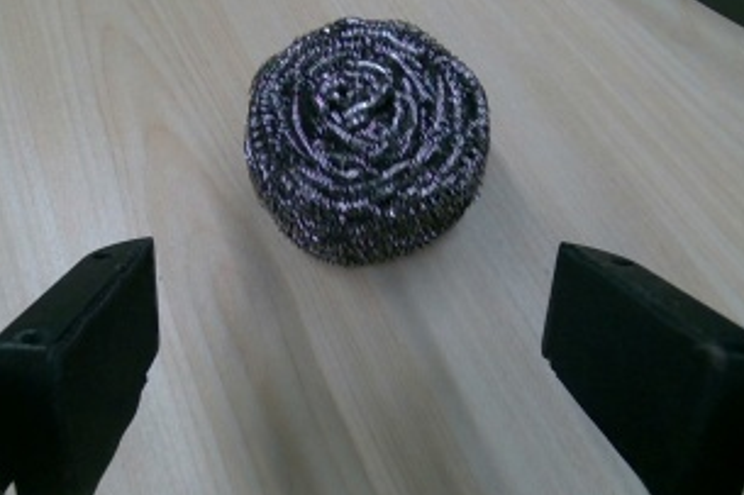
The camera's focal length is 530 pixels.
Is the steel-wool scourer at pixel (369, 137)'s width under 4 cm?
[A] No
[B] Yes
A

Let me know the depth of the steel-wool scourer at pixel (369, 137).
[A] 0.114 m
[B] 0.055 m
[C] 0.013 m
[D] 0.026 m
A

